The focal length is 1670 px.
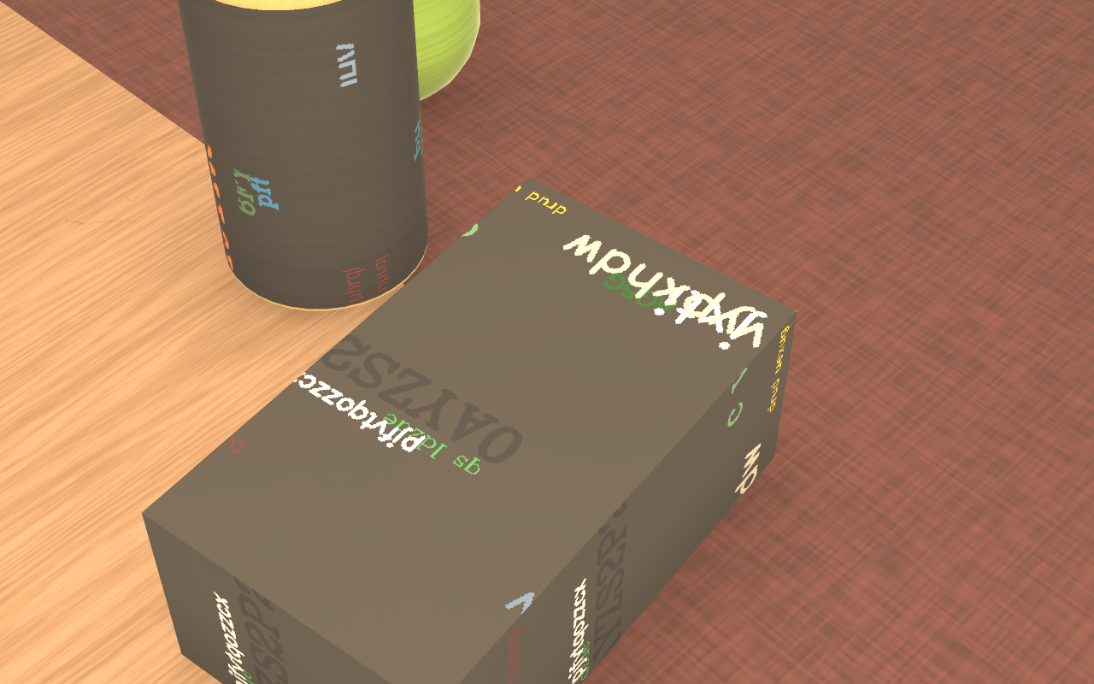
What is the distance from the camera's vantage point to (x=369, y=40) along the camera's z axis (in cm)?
45.8

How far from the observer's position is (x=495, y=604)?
377 millimetres

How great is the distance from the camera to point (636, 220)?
0.561 meters

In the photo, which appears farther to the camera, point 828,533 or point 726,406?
point 828,533

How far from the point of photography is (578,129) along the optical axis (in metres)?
0.594

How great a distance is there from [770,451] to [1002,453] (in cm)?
7.0

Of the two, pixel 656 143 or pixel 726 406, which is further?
pixel 656 143

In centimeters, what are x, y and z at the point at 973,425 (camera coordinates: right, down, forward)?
(12.7, 2.5, 49.8)

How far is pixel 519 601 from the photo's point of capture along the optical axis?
1.238 feet

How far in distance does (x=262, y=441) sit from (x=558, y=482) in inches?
2.90

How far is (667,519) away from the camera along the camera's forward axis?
43.1 cm

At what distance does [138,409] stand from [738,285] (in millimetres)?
185

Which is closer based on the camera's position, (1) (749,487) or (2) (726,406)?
(2) (726,406)

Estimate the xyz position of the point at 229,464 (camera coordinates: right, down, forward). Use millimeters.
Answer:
(-77, 30, 405)

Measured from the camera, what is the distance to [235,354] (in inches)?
20.27

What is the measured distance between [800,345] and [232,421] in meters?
0.176

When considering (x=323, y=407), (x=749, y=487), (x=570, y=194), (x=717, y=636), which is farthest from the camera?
(x=570, y=194)

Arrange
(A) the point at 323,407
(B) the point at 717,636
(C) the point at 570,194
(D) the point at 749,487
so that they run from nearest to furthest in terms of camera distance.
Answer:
(A) the point at 323,407, (B) the point at 717,636, (D) the point at 749,487, (C) the point at 570,194

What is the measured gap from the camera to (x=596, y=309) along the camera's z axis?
0.441m

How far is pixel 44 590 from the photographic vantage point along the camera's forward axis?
0.454 meters

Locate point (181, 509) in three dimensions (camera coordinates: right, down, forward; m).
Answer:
(-0.087, 0.040, 0.395)

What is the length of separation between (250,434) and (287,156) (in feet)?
0.329

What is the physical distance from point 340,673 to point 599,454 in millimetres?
82
